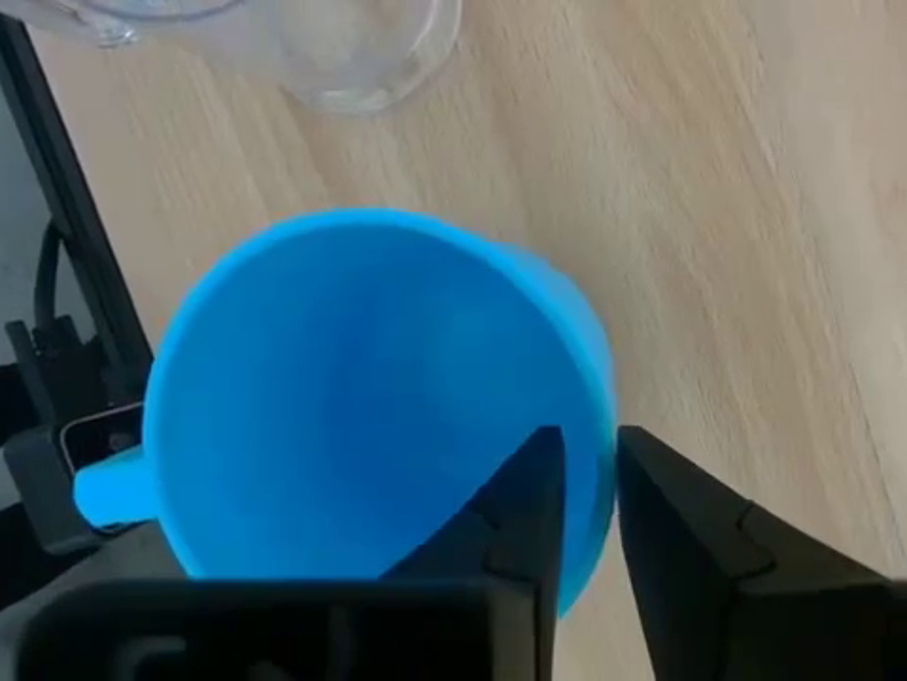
**If the handle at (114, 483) started tipping sideways toward the cup, which side of the handle, left or right as the camera sees it, would need a brace?**
right

**If the handle is the target, which direction of camera turn would correct the aim, right or left?**
left

